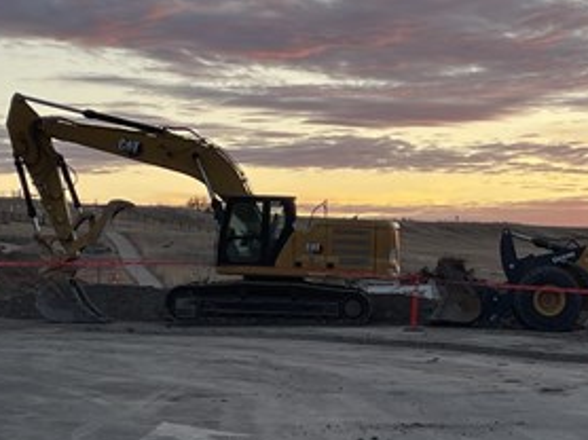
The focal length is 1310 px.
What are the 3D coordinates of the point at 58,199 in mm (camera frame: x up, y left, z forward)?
(470, 5555, 31434)

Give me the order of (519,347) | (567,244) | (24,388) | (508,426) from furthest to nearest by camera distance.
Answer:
(567,244), (519,347), (24,388), (508,426)

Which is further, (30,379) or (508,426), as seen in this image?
(30,379)

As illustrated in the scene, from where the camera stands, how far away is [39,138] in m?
31.0

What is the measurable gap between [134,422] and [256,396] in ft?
8.51

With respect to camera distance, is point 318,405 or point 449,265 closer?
point 318,405

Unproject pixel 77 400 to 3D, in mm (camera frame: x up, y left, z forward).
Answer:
(-2117, 2528, 15522)

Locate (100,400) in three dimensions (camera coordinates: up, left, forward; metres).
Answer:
(-2.12, 2.26, 15.54)

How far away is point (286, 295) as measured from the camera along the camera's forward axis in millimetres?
30587

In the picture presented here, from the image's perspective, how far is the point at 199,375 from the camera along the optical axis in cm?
1854

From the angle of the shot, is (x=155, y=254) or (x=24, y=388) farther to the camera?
(x=155, y=254)

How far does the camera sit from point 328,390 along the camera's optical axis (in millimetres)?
16813

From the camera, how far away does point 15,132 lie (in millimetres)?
30845

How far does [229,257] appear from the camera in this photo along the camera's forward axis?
30506 millimetres

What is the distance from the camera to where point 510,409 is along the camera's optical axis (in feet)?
49.7

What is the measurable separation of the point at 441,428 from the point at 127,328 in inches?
651

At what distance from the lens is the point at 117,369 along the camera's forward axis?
63.5ft

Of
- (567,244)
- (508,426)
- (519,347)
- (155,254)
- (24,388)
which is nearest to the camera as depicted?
(508,426)

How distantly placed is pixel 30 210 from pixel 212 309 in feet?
15.5

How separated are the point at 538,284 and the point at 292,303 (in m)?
5.77

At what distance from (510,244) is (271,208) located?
5568mm

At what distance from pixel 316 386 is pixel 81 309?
15.3 metres

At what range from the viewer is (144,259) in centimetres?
6324
